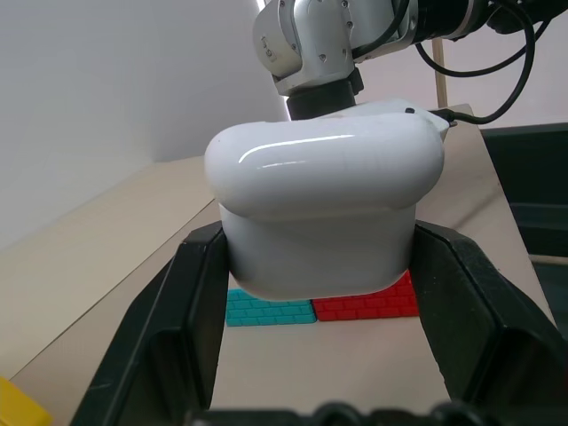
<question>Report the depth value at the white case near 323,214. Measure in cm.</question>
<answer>Roughly 7.8cm.</answer>
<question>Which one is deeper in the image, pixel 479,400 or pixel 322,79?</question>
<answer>Pixel 322,79.</answer>
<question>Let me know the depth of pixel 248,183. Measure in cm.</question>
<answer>Roughly 7.1cm.</answer>
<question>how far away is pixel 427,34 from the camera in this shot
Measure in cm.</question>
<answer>Roughly 27.9cm.</answer>
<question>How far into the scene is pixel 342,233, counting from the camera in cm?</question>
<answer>Roughly 8.4cm.</answer>
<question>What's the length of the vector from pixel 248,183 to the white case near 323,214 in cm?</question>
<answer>Roughly 1.8cm.</answer>
